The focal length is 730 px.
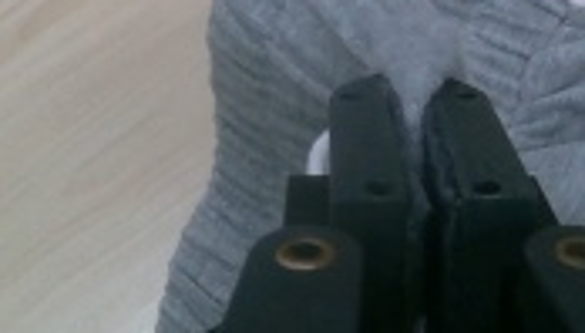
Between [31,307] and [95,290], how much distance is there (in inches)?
0.79

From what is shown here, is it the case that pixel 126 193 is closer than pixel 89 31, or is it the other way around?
pixel 126 193

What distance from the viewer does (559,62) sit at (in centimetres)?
21.4

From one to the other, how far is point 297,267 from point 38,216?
0.618 ft

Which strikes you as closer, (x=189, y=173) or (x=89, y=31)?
(x=189, y=173)

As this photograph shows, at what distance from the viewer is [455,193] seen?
0.083 metres

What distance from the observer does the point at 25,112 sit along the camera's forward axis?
9.98 inches

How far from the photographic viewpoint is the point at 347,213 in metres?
0.082

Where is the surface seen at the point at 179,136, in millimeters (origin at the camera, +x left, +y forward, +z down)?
(37, 244, -11)

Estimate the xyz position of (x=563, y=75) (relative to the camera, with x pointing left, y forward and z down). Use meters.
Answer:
(-0.082, 0.214, -0.027)

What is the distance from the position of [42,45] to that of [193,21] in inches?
2.16

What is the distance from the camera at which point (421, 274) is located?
0.090 m

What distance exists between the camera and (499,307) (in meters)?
0.082

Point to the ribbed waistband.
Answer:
(294, 25)

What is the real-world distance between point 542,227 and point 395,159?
0.019m

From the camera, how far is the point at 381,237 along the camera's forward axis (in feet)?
0.269

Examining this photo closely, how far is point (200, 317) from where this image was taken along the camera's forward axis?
198 millimetres

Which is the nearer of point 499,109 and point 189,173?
point 499,109
